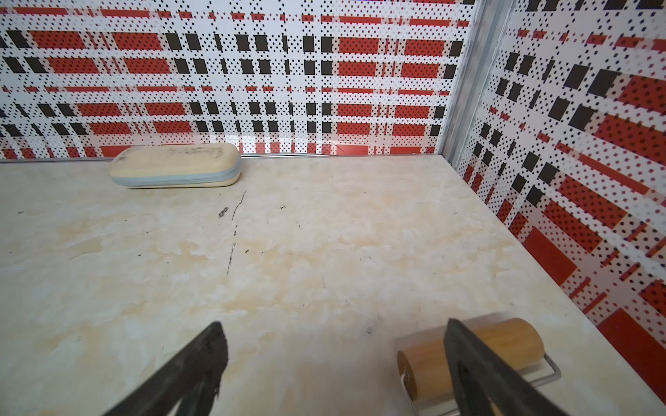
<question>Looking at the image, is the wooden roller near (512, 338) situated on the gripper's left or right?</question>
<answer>Right.</answer>
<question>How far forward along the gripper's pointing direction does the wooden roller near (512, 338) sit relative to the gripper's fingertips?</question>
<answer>~0.051 m.</answer>
